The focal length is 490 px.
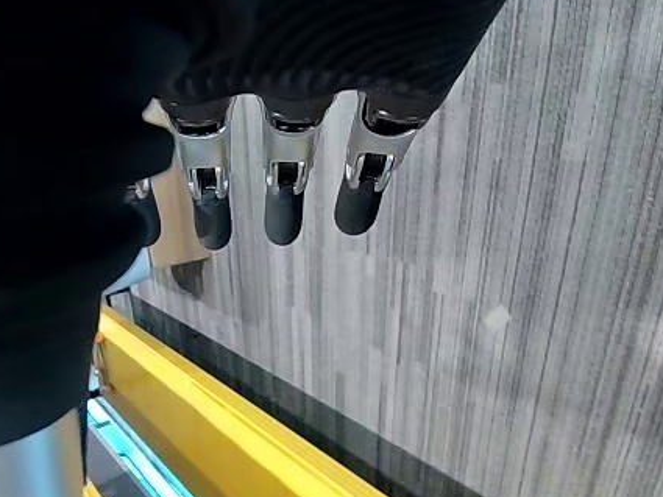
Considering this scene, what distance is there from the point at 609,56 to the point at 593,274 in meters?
0.214

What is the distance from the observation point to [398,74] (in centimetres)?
8.8

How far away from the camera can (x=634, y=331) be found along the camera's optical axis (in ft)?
1.861

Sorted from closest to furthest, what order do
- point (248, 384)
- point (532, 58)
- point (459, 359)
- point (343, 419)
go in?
1. point (532, 58)
2. point (459, 359)
3. point (343, 419)
4. point (248, 384)

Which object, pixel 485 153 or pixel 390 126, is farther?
pixel 485 153

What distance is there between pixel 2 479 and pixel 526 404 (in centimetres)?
68.5

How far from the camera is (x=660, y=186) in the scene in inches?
20.79

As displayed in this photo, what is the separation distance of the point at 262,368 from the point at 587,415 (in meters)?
0.645

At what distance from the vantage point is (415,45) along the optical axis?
0.272ft

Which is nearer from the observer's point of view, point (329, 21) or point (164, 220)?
point (329, 21)

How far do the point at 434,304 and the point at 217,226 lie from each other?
0.565 m

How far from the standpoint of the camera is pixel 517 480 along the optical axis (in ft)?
2.199

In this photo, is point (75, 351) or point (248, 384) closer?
point (75, 351)

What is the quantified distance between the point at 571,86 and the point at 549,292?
0.218 metres

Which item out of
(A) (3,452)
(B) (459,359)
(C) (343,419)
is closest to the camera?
(A) (3,452)

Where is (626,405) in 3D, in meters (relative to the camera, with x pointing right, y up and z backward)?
(0.320, -0.176, -0.582)

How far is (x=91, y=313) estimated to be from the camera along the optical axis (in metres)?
0.057

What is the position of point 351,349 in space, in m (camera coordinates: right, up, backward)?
(0.034, -0.173, -0.839)

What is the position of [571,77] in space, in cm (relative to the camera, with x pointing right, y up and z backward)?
(23.3, 16.6, -55.5)

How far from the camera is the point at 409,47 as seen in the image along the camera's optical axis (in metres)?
0.083

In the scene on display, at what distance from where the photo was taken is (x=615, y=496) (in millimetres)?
597

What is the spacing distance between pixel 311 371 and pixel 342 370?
0.094 m

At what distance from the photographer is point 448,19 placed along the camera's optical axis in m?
0.080
